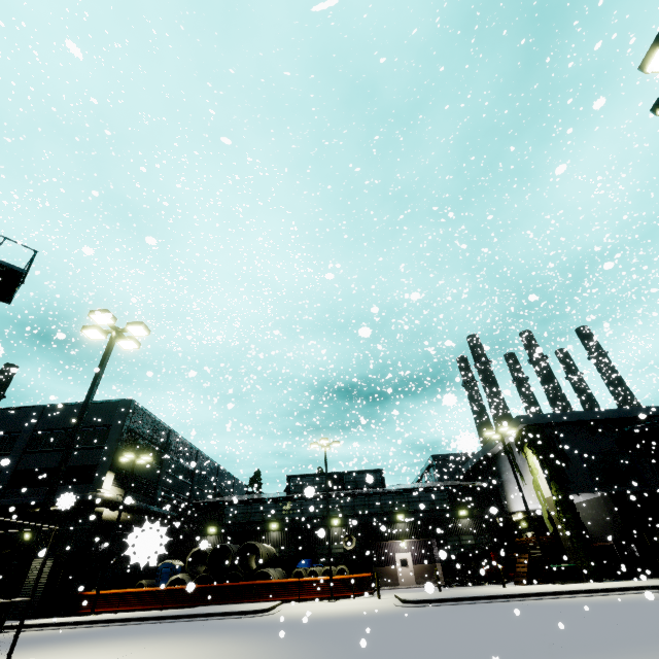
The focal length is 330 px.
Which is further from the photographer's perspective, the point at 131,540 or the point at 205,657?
the point at 205,657

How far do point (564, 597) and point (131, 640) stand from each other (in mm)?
19901

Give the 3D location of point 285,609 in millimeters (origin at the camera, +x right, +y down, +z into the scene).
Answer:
(-2571, 16425, 19359)

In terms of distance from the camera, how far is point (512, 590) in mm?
18922

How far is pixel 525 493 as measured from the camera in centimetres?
2775

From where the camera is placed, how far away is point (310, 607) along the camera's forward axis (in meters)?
19.4

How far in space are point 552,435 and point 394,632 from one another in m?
22.0

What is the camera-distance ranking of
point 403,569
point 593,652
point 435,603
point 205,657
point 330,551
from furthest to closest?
point 403,569 → point 330,551 → point 435,603 → point 205,657 → point 593,652

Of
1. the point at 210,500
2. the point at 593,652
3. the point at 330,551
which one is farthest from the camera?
the point at 210,500

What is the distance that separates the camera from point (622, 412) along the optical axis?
25.9 m

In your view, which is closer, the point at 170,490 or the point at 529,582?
the point at 529,582

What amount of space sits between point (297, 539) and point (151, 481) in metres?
15.2

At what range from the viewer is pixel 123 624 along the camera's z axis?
17.1m

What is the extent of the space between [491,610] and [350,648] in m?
8.93

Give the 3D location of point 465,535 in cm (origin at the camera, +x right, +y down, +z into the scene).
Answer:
(1260, 1906, 3042)

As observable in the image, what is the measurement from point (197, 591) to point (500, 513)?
27.0 m

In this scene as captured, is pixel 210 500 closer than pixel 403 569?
No

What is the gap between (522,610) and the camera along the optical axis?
13.9 m

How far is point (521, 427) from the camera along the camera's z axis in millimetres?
26516

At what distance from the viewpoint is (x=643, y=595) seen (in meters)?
15.8

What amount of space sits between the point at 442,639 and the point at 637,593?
14796 mm

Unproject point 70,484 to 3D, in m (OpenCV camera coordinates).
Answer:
(-20.42, 12.22, 25.98)

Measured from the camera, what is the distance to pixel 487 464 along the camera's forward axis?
34.1 meters
